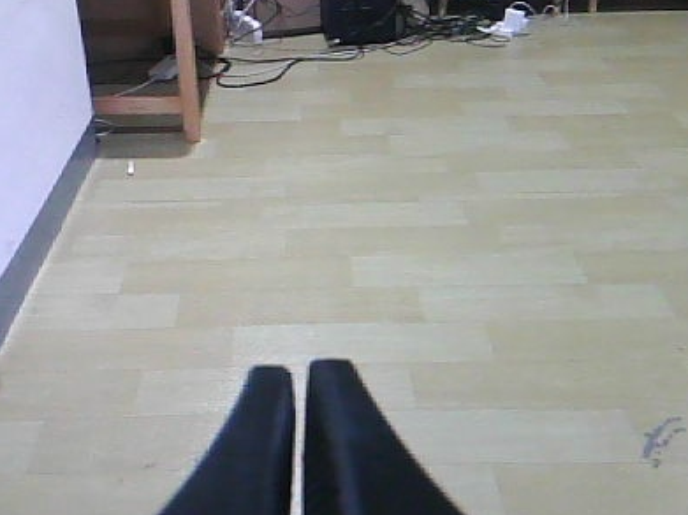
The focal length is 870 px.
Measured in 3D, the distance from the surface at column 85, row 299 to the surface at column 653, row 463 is 3.5 ft.
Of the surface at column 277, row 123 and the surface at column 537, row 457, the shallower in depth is the surface at column 537, row 457.
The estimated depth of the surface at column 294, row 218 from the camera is 6.6 ft.
